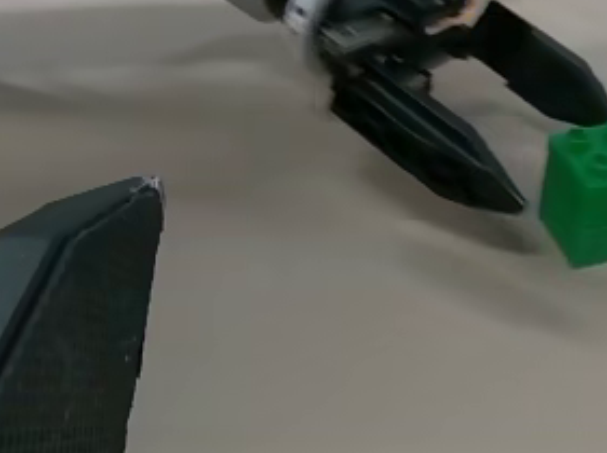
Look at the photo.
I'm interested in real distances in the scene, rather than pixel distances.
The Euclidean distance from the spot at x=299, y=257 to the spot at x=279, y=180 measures 0.043 m.
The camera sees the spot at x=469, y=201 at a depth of 0.296 m.
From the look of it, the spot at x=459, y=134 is 0.289 m from the camera.
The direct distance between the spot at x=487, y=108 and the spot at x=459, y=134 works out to 0.083 m.
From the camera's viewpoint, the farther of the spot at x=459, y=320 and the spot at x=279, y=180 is the spot at x=279, y=180.
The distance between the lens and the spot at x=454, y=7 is 0.314 m.
